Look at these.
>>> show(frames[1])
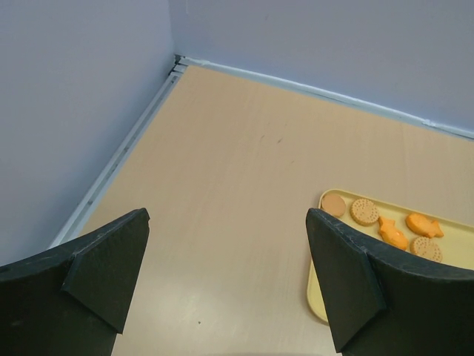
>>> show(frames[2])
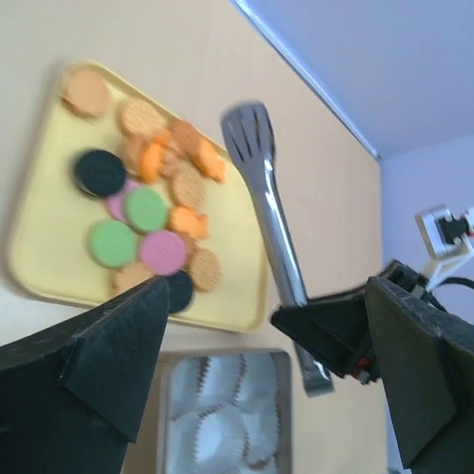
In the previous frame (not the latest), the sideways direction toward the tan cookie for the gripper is right.
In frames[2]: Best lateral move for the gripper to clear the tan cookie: right.
